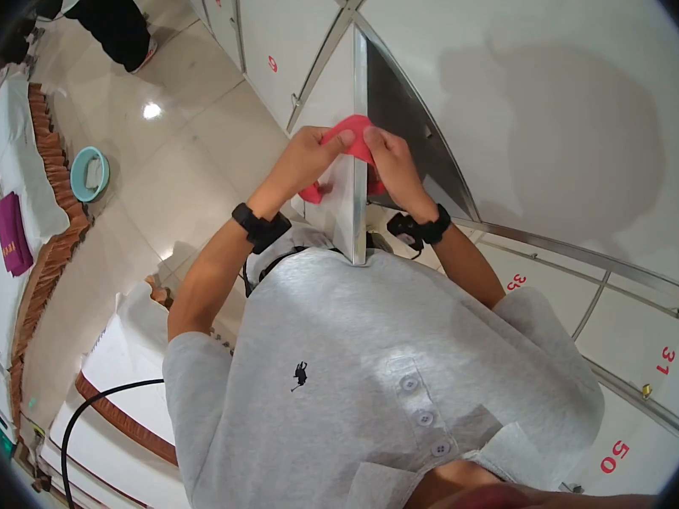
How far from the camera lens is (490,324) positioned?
0.265 metres

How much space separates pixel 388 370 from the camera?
7.99 inches

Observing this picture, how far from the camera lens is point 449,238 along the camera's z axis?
355 mm

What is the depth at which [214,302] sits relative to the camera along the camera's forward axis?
1.051 feet

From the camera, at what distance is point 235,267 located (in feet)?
1.058

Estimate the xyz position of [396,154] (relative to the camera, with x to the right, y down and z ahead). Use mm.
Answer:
(74, -130, 318)

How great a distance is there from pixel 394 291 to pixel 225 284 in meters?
0.219

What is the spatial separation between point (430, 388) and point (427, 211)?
24.1cm

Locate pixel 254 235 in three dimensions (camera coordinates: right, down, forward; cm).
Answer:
(-12.2, -2.7, 36.0)

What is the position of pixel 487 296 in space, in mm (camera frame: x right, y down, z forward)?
(234, 69, 363)

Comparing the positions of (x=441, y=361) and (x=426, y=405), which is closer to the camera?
(x=426, y=405)

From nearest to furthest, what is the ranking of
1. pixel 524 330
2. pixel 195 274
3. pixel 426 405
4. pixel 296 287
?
pixel 426 405
pixel 524 330
pixel 195 274
pixel 296 287

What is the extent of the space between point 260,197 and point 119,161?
1445mm

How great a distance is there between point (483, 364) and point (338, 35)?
1.640 feet

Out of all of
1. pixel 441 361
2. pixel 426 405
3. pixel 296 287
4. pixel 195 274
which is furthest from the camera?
pixel 296 287

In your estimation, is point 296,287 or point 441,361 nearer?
point 441,361

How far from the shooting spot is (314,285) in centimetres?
34.9

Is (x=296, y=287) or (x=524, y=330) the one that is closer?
(x=524, y=330)

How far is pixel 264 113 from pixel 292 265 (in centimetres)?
117.4

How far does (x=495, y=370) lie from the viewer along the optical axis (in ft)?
0.617

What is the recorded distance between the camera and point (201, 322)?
315mm

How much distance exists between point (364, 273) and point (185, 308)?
250 mm

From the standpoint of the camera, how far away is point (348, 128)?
0.994 feet
